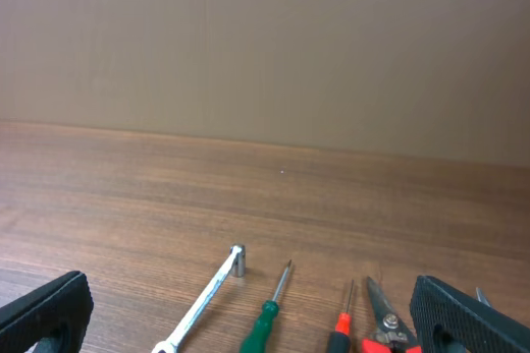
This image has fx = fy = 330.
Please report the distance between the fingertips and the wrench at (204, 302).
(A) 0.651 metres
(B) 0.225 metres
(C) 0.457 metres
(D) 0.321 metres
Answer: B
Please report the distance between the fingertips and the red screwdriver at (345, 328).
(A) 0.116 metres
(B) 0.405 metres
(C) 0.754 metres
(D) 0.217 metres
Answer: D
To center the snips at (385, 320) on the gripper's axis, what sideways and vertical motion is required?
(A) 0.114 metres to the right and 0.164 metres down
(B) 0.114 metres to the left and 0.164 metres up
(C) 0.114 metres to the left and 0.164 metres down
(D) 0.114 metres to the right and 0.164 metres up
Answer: A
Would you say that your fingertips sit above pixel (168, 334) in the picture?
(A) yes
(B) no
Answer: A
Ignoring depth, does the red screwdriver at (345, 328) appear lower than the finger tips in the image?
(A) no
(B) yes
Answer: B
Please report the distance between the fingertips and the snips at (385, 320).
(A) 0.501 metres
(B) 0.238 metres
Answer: B
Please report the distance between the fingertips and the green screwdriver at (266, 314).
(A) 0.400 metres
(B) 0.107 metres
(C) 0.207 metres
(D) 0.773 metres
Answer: C
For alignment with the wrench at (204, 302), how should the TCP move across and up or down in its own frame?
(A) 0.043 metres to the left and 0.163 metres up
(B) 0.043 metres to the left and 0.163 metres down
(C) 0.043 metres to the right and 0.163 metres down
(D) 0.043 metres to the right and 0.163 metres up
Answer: B
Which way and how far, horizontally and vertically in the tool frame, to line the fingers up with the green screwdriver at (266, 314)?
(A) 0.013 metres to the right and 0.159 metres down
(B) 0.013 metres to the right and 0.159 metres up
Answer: A
